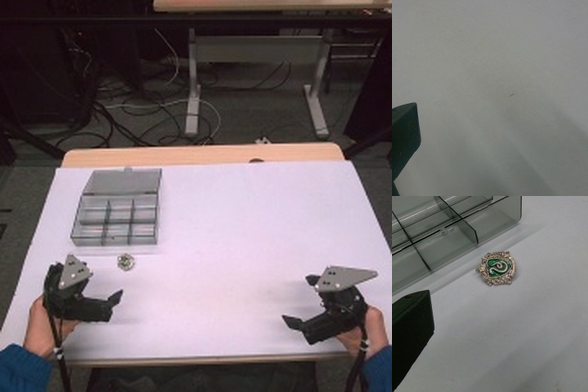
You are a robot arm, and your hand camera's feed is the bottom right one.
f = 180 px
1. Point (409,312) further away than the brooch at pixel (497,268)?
No
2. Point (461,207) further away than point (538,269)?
Yes
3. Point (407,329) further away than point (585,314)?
No
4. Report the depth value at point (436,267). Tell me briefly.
About 19.1 centimeters.
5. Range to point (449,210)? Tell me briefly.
It's about 21.6 centimeters away.
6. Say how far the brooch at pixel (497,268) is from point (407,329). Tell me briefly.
approx 11.6 centimeters
